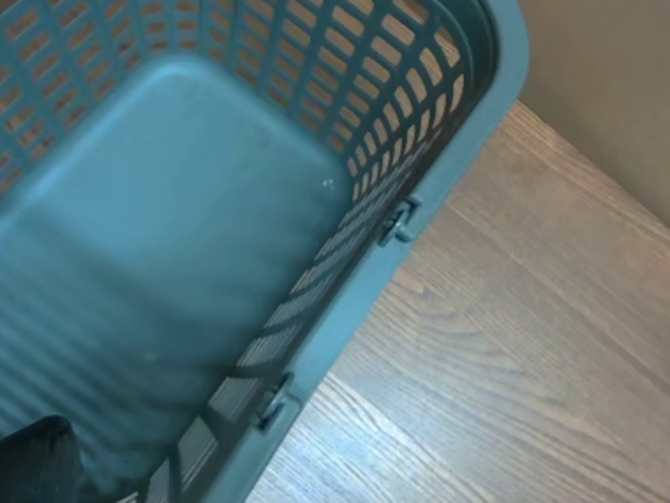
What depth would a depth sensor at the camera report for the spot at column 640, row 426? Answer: 57.5 centimeters.
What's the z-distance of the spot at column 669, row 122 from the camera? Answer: 55.7 centimeters.
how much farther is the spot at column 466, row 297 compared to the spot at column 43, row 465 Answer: 49.3 centimeters.
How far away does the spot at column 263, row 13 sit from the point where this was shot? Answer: 47.0 centimeters.
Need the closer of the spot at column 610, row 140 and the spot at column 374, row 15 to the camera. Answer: The spot at column 374, row 15.
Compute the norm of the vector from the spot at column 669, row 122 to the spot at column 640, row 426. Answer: 31.4 centimeters.
